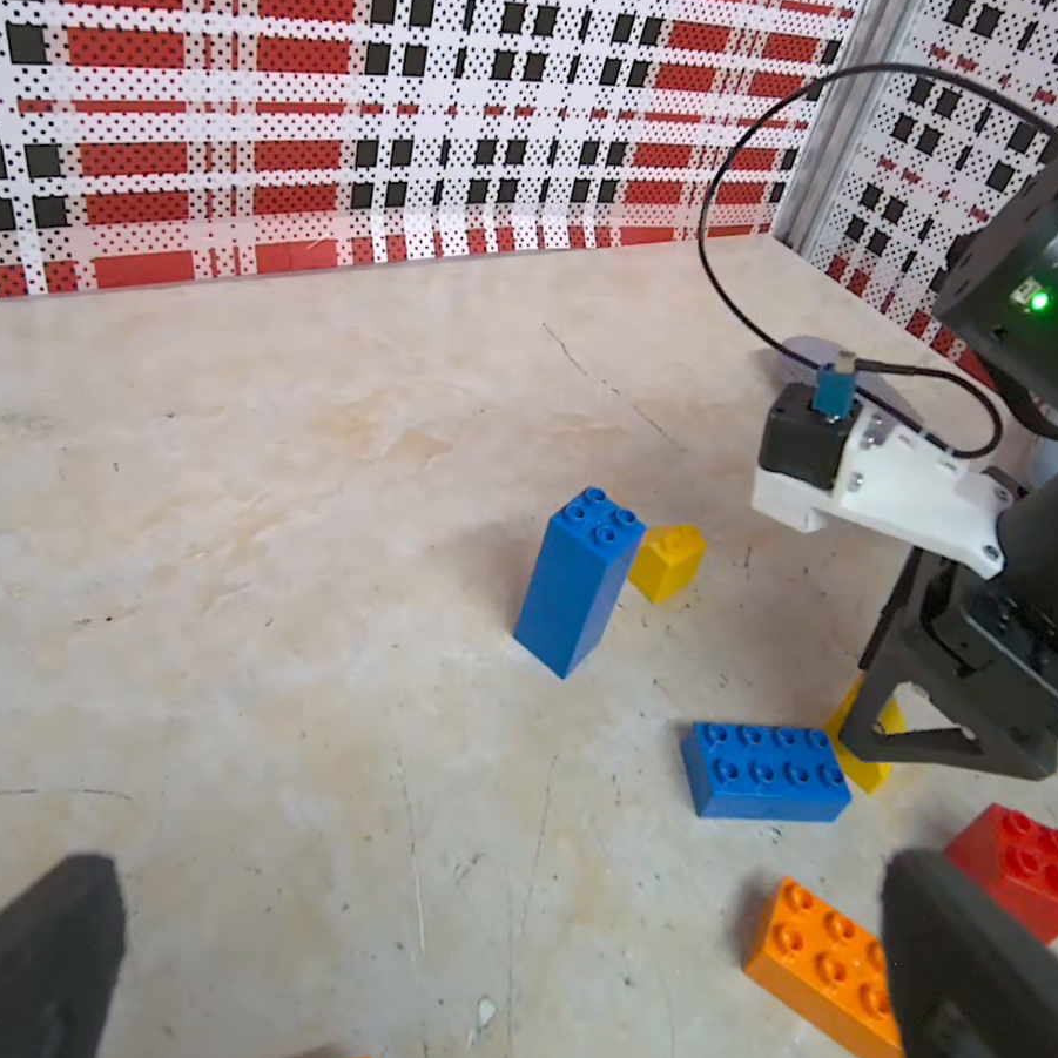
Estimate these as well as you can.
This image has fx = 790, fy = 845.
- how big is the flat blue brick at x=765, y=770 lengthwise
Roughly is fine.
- I make the flat blue brick at x=765, y=770 about 3 inches.
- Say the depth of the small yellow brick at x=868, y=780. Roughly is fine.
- That's 14 inches.
